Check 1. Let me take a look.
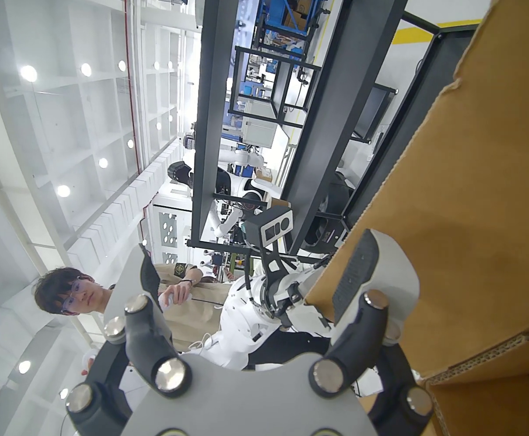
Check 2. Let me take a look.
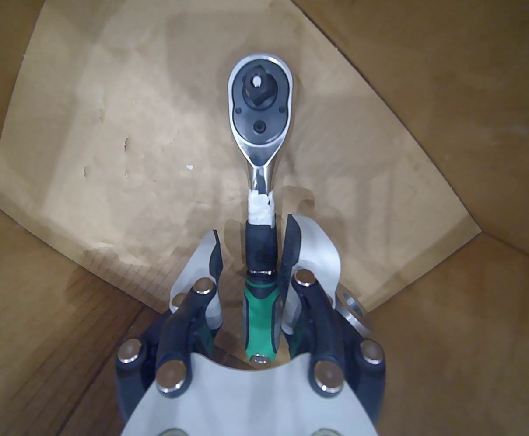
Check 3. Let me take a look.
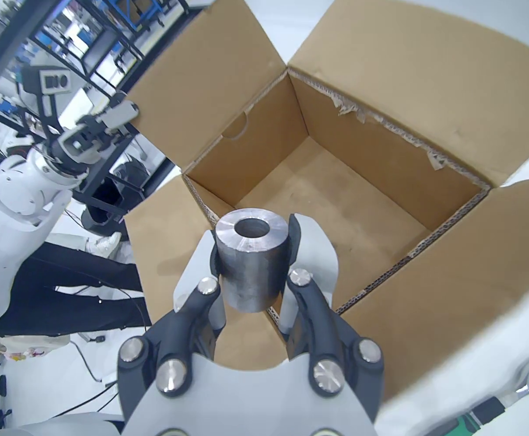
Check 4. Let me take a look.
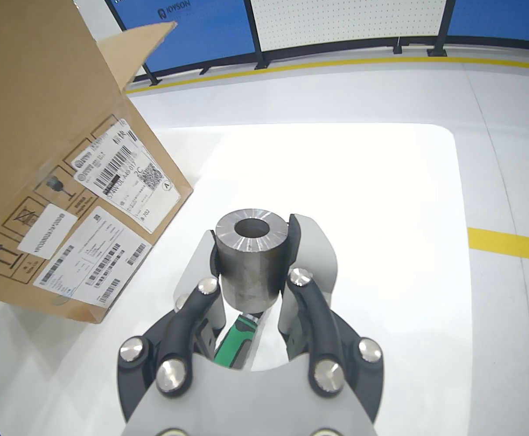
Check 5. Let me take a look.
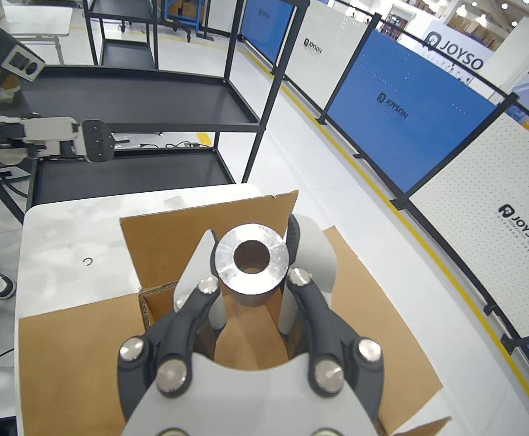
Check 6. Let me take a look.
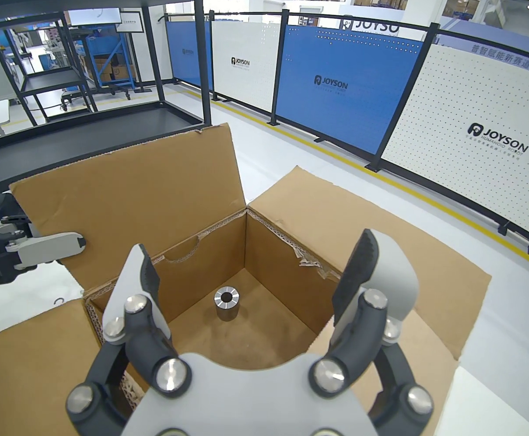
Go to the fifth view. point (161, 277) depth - 28.3 cm
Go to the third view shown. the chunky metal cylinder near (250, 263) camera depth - 9.9 cm
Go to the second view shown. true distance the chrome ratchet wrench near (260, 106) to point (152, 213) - 10.6 cm
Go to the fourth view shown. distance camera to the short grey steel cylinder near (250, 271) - 10.2 cm
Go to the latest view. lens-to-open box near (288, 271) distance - 32.5 cm
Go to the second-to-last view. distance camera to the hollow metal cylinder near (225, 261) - 10.4 cm
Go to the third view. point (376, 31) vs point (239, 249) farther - point (376, 31)
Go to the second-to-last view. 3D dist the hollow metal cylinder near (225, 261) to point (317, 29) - 335.2 cm
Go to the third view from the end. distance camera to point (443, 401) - 15.1 cm
